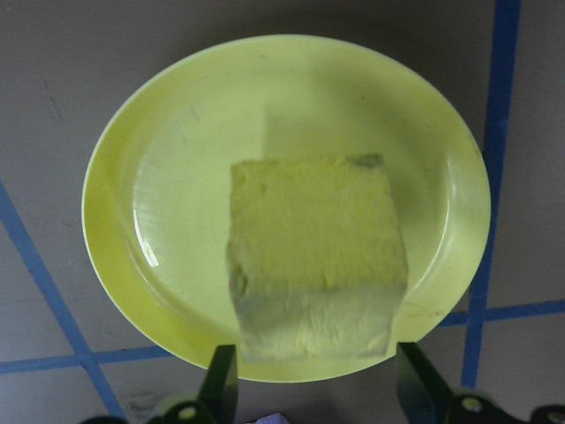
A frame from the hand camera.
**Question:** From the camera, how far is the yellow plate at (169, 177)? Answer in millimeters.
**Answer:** ~190 millimeters

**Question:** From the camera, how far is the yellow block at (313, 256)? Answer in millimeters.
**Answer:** ~137 millimeters

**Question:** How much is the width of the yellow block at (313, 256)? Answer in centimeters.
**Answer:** ~6.0 centimeters

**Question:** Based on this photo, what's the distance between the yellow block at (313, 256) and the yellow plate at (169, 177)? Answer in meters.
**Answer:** ~0.089 meters

